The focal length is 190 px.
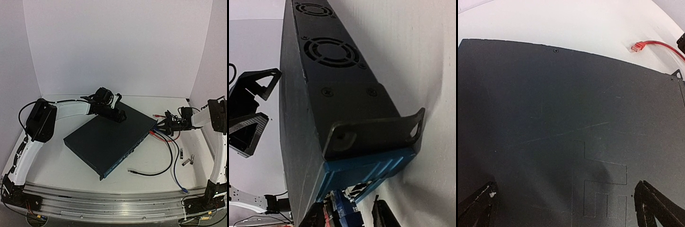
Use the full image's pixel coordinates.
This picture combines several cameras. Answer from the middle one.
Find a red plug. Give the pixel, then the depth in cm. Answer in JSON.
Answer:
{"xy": [331, 223], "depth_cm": 11.0}

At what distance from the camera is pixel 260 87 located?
1.043 feet

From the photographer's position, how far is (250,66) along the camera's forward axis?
75.8cm

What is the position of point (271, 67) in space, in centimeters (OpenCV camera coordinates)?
(-32.1, -20.8, 79.7)

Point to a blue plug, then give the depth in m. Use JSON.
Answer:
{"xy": [354, 219], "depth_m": 0.088}

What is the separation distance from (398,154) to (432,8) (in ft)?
0.21

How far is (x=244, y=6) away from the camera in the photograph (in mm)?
579

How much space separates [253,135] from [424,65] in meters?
0.24

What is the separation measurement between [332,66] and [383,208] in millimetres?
80

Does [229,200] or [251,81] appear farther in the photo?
[229,200]

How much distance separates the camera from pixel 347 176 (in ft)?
0.25

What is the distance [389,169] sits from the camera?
85mm

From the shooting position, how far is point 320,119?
0.08m

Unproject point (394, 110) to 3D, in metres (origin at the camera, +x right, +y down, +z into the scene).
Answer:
(0.027, -0.001, 0.094)

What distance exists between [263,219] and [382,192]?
1.06m

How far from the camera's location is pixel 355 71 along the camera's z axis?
0.11 meters

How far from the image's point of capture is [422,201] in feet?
0.26

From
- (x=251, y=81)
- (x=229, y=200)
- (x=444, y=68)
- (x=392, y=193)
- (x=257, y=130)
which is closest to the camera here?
(x=444, y=68)

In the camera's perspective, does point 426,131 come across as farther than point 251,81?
No
